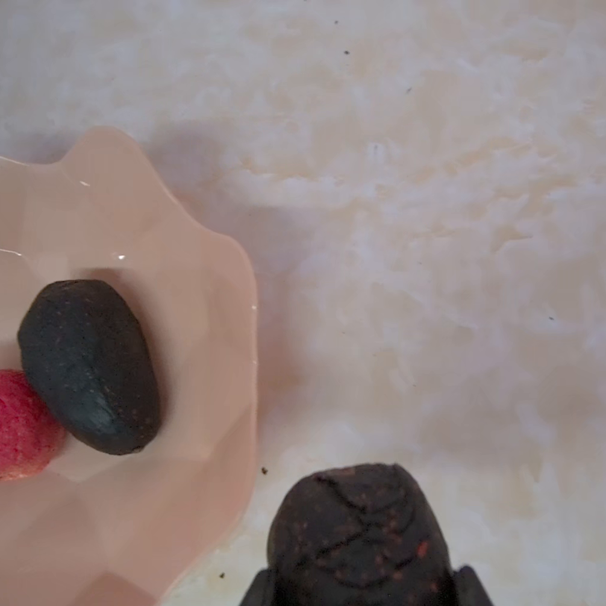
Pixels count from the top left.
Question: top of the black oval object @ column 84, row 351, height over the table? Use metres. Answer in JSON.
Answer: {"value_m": 0.055}

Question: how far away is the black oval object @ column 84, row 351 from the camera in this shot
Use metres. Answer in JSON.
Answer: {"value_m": 0.195}

